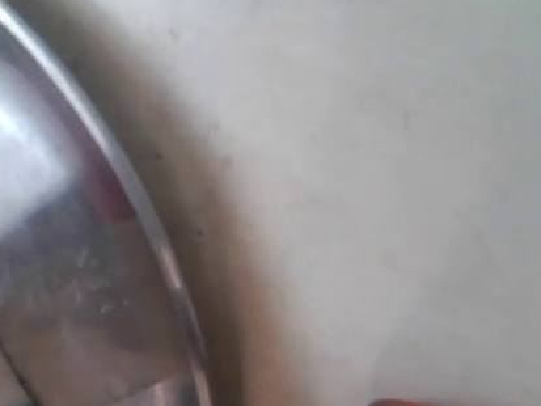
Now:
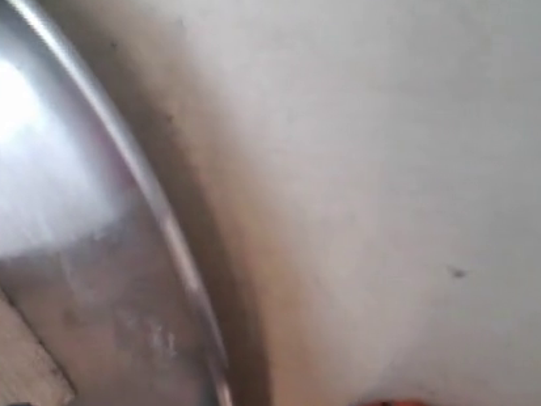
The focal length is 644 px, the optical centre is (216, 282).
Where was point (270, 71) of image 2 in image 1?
[296, 259]
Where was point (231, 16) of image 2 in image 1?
[272, 210]
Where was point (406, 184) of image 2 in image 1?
[388, 372]
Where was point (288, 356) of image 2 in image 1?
out of view
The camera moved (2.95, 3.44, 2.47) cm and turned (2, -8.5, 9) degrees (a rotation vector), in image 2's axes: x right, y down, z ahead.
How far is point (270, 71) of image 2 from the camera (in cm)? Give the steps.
Match in image 1: (296, 259)
Lens distortion: small
With the camera's turn undone = (296, 259) rotated by (-2, 8.5, -9) degrees = (392, 261)
Shift in y = 261 - 71 = 190 px
Pixels from centre = 261 - 282 = -21 px
Depth = (focal length * move down - pixels from centre * move ahead) / shift = (644 * 3.44 - (-21) * 2.47) / 190 = (2215.36 - (-51.87)) / 190 = 2267.23 / 190 = 11.9 cm
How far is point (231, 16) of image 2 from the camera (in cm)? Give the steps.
Match in image 1: (272, 210)
Lens distortion: small
With the camera's turn undone = (272, 210) rotated by (-2, 8.5, -9) degrees = (359, 216)
Shift in y = 216 - 16 = 200 px
Pixels from centre = 216 - 282 = -66 px
Depth = (focal length * move down - pixels from centre * move ahead) / shift = (644 * 3.44 - (-66) * 2.47) / 200 = (2215.36 - (-163.02)) / 200 = 2378.38 / 200 = 11.9 cm
